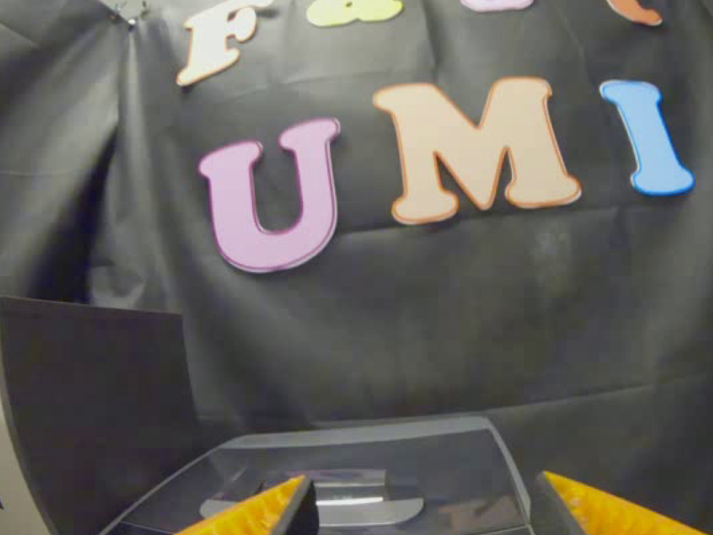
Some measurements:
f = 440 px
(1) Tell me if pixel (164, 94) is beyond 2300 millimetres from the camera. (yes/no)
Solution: No.
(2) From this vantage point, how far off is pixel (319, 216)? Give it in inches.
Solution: Pixel (319, 216) sits about 30.7 inches away.
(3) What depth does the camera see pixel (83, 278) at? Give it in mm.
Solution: Its depth is about 882 millimetres.
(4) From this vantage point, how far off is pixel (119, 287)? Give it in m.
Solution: 0.873 metres from the camera.
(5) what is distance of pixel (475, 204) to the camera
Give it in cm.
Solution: It's about 72.2 centimetres away.
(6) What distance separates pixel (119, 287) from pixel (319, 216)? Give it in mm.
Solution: Somewhere around 491 millimetres.
